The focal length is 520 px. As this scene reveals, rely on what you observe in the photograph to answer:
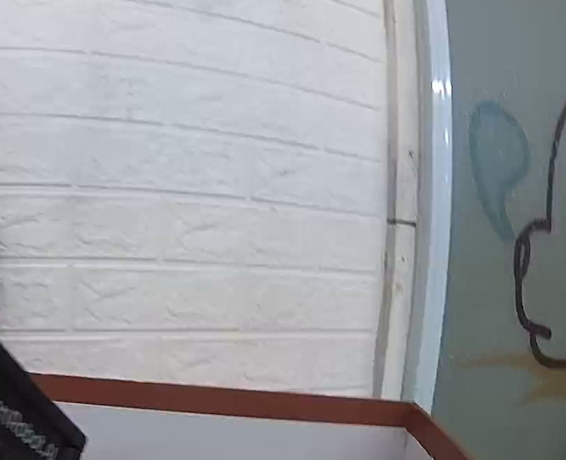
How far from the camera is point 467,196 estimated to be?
77.2 cm

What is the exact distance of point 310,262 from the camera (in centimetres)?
66.0

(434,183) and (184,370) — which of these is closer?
(184,370)

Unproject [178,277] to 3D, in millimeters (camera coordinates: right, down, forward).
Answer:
(-118, 52, 582)

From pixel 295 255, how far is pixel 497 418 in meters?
0.484

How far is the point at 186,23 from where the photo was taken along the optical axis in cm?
59.4

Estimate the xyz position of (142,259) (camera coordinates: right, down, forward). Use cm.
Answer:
(-15.5, 3.1, 56.5)

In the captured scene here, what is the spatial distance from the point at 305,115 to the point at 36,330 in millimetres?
416

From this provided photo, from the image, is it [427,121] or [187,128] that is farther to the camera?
[427,121]

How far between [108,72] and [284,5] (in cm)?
25.3

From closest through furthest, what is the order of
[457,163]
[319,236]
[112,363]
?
1. [112,363]
2. [319,236]
3. [457,163]

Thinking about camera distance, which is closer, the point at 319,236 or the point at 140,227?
the point at 140,227

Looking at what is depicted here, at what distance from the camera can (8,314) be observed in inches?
19.50

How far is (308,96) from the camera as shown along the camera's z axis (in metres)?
0.668

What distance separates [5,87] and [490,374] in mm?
805

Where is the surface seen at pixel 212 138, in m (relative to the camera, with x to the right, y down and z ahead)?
(-0.079, -0.109, 0.607)

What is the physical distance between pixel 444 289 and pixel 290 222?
257mm

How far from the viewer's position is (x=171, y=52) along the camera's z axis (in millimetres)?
586

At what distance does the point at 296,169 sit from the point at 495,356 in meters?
0.456

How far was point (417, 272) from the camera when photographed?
0.729 metres

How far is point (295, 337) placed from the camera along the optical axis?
64.5 centimetres

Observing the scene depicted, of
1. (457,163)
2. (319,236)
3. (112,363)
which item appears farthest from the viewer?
(457,163)

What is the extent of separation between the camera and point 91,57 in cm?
54.1
